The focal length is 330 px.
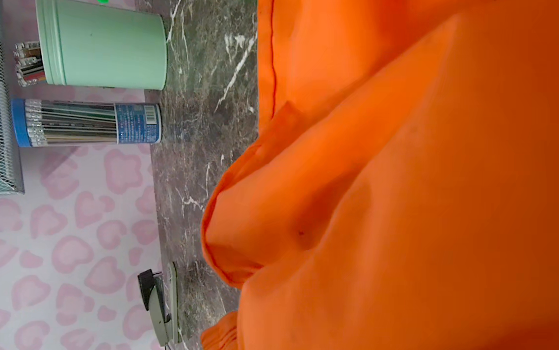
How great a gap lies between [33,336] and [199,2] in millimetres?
676

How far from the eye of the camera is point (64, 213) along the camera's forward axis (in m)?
0.67

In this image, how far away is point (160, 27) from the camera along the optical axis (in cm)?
50.1

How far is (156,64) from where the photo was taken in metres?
0.51

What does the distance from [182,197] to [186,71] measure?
0.562ft

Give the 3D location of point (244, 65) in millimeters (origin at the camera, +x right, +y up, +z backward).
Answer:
(-30, 84, -282)

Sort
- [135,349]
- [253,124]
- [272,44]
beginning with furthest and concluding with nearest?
1. [135,349]
2. [253,124]
3. [272,44]

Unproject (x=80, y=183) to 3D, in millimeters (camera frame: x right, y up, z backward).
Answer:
(-415, -18, -684)

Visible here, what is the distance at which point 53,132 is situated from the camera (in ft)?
1.66

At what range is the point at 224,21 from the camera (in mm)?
311

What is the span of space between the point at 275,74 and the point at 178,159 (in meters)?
0.31

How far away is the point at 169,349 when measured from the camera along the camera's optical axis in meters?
0.72

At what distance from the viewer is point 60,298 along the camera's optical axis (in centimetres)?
65.7

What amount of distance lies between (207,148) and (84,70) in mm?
238

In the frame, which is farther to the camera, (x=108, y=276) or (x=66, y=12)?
(x=108, y=276)

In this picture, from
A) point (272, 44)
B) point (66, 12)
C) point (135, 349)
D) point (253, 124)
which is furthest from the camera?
point (135, 349)

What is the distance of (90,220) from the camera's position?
2.263 ft

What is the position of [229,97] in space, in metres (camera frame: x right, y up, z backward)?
(-0.047, 0.066, -0.312)

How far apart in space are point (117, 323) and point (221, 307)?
471 mm

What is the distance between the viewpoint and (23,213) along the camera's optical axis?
631 mm

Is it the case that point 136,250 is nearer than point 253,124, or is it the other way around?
point 253,124

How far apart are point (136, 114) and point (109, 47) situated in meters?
0.11

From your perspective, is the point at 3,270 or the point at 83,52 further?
the point at 3,270
